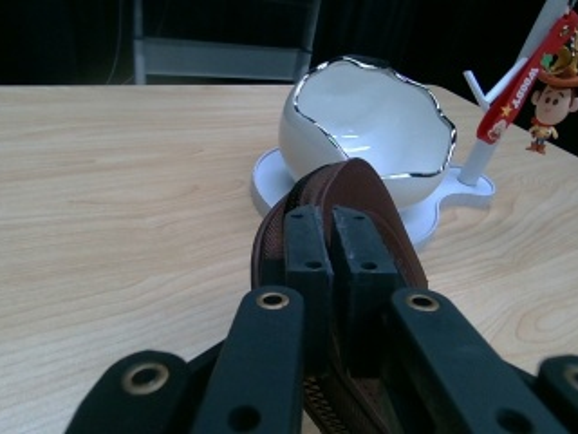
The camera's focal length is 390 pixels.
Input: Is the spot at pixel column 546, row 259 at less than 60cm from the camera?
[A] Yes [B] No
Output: A
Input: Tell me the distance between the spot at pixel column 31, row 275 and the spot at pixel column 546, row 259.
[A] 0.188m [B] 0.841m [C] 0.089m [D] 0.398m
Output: D
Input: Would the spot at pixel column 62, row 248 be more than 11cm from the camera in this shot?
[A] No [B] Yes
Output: B
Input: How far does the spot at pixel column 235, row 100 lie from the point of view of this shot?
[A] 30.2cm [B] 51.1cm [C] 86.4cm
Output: B
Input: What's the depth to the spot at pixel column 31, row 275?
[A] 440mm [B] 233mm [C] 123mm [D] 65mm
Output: B
